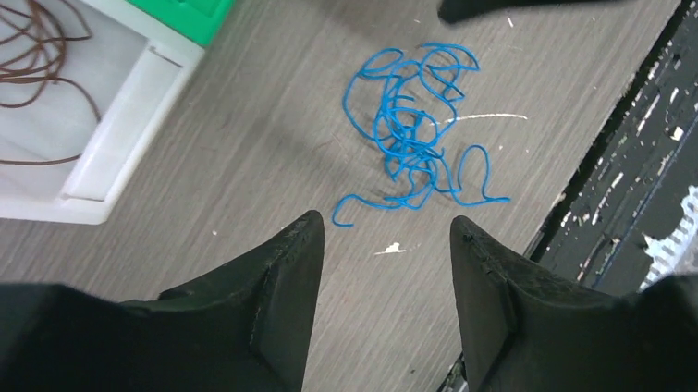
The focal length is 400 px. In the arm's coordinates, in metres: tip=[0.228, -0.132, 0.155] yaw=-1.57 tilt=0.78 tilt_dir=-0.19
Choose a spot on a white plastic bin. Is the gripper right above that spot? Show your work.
White plastic bin: pixel (47, 137)
Going straight down, the gripper lands at: (351, 176)
Gap right in the picture ≈ -0.186 m
Gap up in the picture ≈ 0.030 m
Picture right, in the arm's axes = (cos(yaw), sin(yaw)) = (cos(-1.57), sin(-1.57)) = (0.001, -1.000)
Picture up, in the arm's axes = (-sin(yaw), cos(yaw)) = (1.000, 0.001)
Move = gap right × picture right + gap up × picture up = -0.186 × (0.001, -1.000) + 0.030 × (1.000, 0.001) = (0.030, 0.186) m
Goal = tip + move = (0.228, -0.132) + (0.030, 0.186) = (0.258, 0.054) m
Length of the move = √(0.030² + 0.186²) = 0.188 m
Lined up (within 0.02 m)? 0.188 ≥ 0.02, so no
